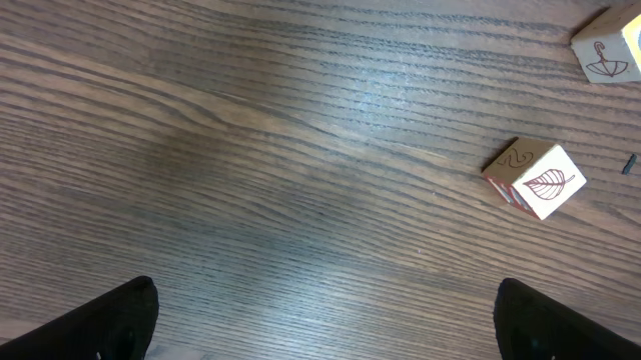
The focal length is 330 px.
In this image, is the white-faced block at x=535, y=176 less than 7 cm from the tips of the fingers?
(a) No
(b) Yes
a
